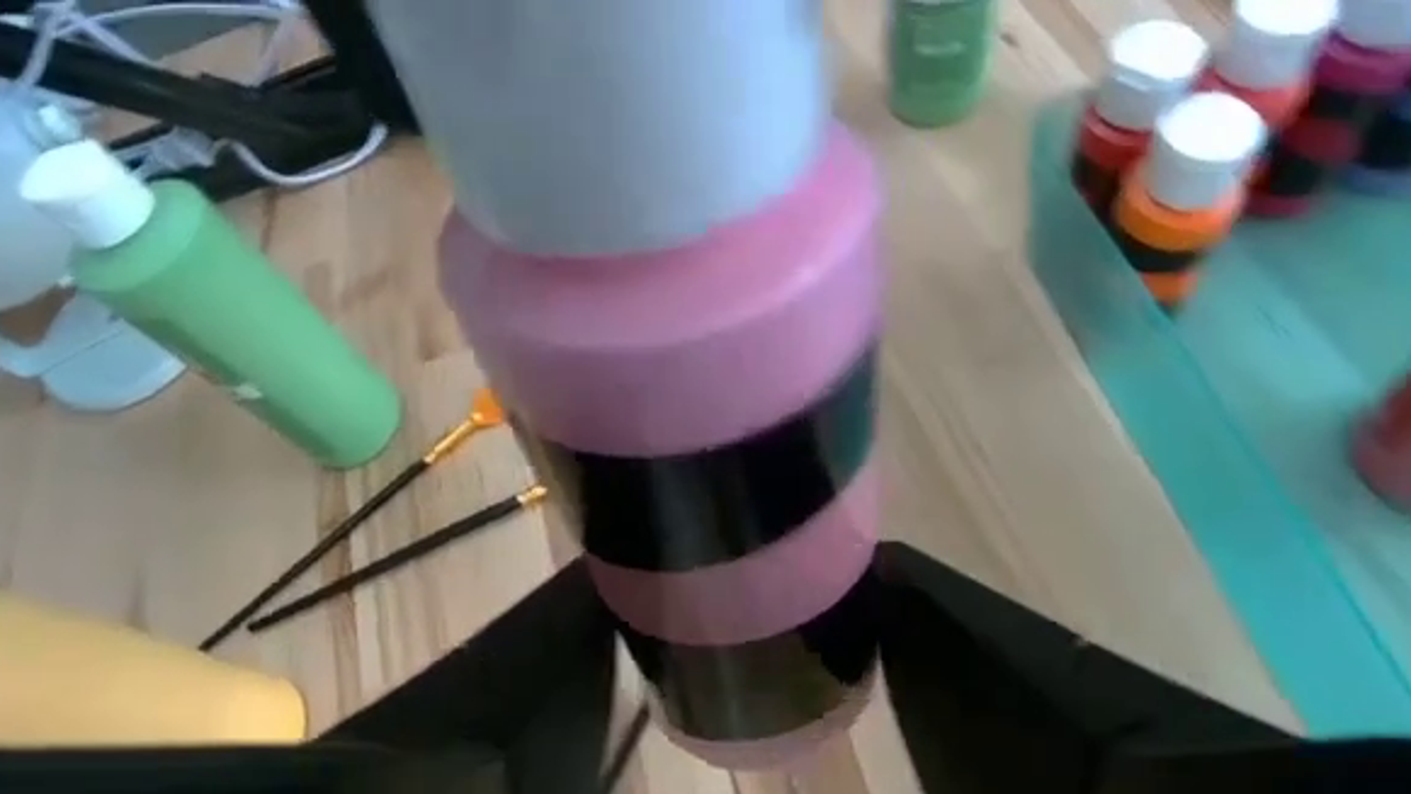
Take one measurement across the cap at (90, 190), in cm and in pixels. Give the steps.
Real span ≈ 2.6 cm
Edges: (61, 225), (117, 161)
Apparent span = sqrt((117 - 61)^2 + (225 - 161)^2) = 85 px
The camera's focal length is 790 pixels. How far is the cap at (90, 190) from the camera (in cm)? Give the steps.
Depth = focal length * real span / apparent span = 790 * 2.6 / 85 = 24.2 cm
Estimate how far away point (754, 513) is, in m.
0.07
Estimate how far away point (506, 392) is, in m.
0.06
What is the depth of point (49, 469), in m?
0.41
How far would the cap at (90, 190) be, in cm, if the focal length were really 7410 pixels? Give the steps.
Depth = focal length * real span / apparent span = 7410 * 2.6 / 85 = 226.7 cm
